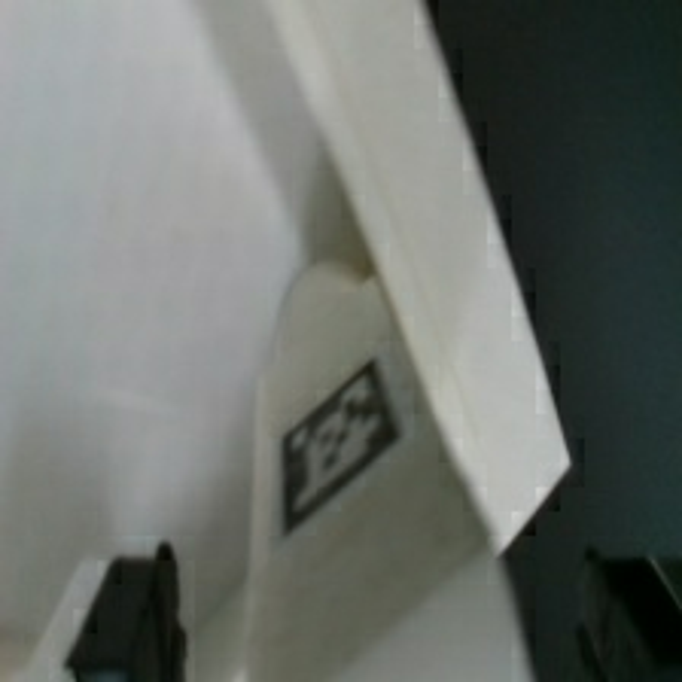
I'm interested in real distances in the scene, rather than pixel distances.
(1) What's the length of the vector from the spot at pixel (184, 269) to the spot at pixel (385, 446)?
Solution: About 0.078 meters
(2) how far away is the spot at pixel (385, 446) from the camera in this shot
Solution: About 0.076 meters
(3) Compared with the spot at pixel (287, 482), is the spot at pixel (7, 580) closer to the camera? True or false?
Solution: False
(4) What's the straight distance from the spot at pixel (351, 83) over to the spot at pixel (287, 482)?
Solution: About 0.051 meters
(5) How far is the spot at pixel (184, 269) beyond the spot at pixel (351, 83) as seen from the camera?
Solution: About 0.027 meters
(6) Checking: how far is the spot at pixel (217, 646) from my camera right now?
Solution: About 0.137 meters
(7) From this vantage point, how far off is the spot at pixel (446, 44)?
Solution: About 0.135 meters
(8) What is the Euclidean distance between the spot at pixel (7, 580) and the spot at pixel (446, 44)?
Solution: About 0.152 meters
